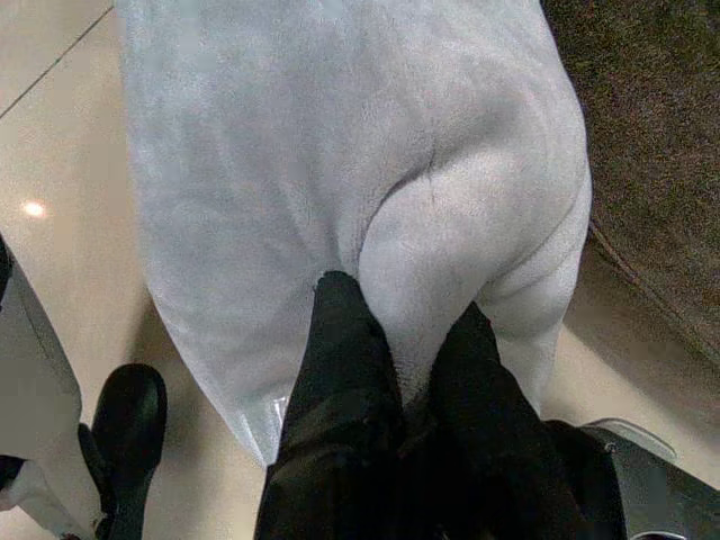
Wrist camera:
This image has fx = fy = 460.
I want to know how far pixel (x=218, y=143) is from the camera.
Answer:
In camera coordinates, pixel (x=218, y=143) has a depth of 9.6 cm.
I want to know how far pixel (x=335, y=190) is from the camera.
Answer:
In camera coordinates, pixel (x=335, y=190) has a depth of 8.3 cm.
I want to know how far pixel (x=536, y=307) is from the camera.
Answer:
In camera coordinates, pixel (x=536, y=307) has a depth of 11.4 cm.
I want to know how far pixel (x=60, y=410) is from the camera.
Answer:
In camera coordinates, pixel (x=60, y=410) has a depth of 32.5 cm.
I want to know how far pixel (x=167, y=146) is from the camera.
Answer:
In camera coordinates, pixel (x=167, y=146) has a depth of 10.4 cm.
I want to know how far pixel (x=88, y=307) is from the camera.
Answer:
In camera coordinates, pixel (x=88, y=307) has a depth of 54.4 cm.
